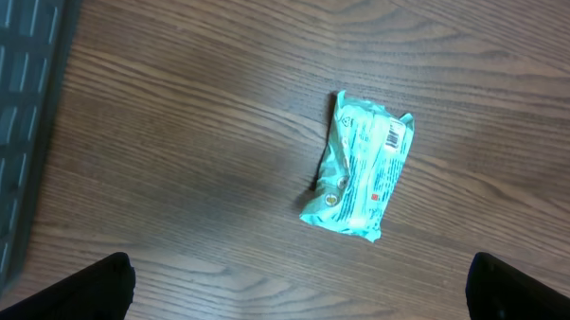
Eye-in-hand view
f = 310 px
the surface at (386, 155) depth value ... 10.7in
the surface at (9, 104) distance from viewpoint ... 7.8in
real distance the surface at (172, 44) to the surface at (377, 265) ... 11.4in
